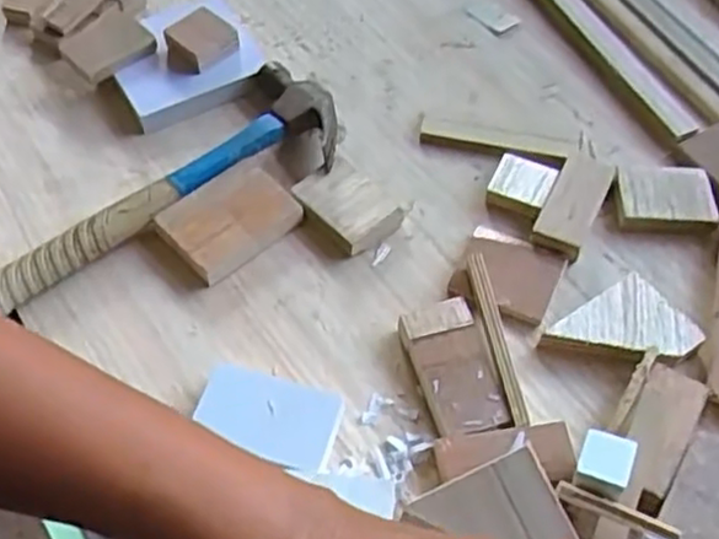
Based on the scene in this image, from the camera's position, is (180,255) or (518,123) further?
(518,123)

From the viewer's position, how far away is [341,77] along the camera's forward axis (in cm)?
65.2

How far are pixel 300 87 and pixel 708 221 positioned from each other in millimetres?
303

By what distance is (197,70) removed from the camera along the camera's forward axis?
61.9 centimetres

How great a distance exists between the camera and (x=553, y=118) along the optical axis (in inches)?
24.42

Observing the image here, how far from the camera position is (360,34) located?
2.220ft

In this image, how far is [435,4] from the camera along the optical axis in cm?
69.6

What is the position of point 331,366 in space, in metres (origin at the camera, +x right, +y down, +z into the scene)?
(-0.017, 0.060, 0.503)

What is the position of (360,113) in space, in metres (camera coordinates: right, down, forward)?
(0.001, -0.121, 0.629)

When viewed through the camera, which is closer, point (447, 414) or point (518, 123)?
point (447, 414)

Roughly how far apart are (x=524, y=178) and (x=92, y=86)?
338 mm

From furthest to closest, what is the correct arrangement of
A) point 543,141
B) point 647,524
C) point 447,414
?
point 543,141
point 447,414
point 647,524

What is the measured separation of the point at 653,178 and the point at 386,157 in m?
0.19

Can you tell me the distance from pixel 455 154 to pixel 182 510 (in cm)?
41.2

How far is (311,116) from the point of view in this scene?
0.59 metres

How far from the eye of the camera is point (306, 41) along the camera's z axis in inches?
26.12

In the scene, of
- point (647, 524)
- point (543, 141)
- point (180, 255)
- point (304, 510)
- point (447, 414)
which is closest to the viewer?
point (304, 510)

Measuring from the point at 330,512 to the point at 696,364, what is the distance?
0.33m

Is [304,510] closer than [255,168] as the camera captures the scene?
Yes

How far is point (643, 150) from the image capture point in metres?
0.60

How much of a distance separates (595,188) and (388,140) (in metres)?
0.15

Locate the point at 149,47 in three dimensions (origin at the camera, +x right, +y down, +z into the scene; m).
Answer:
(-0.165, -0.175, 0.635)

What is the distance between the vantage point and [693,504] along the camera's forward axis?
0.44m
